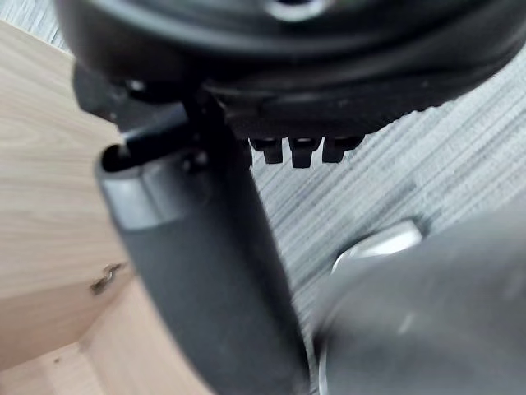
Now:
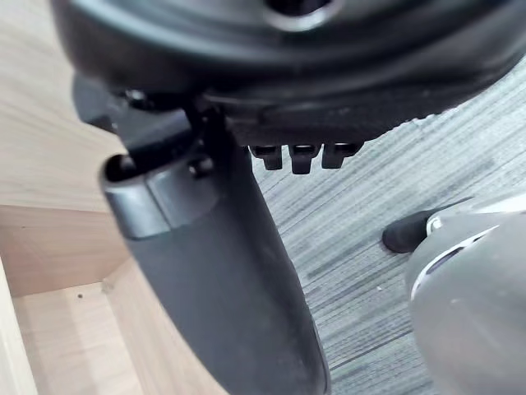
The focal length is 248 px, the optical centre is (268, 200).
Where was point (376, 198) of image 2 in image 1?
[319, 229]
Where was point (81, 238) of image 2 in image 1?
[40, 313]
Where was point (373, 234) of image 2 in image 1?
[321, 263]
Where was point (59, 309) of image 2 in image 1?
[37, 377]
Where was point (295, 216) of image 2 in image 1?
hidden
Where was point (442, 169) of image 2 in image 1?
[372, 196]
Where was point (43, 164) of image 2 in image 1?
out of view
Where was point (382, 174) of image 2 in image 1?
[321, 205]
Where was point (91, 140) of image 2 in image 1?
[23, 233]
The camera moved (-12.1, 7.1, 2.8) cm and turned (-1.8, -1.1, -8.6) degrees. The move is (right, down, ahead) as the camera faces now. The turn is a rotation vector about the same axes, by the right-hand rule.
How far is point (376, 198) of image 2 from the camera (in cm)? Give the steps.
Match in image 1: (319, 229)
Lens distortion: small
Without the rotation = (319, 229) rotated by (1.8, 1.1, 8.6) degrees = (319, 229)
Shift in x = 319 - 376 = -57 px
Pixels from centre = 319 - 268 = 51 px
Depth = (focal length · move right - pixels from centre · move ahead) / shift = (248 · (-12.1) - 51 · 2.8) / (-57) = (-3000.8 - 142.8) / (-57) = -3143.6 / (-57) = 55.2 cm
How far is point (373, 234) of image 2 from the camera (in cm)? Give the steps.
Match in image 1: (321, 263)
Lens distortion: small
Without the rotation = (321, 263) rotated by (1.8, 1.1, 8.6) degrees = (316, 263)
Shift in x = 316 - 373 = -57 px
Pixels from centre = 316 - 268 = 48 px
Depth = (focal length · move right - pixels from centre · move ahead) / shift = (248 · (-12.1) - 48 · 2.8) / (-57) = (-3000.8 - 134.4) / (-57) = -3135.2 / (-57) = 55.0 cm
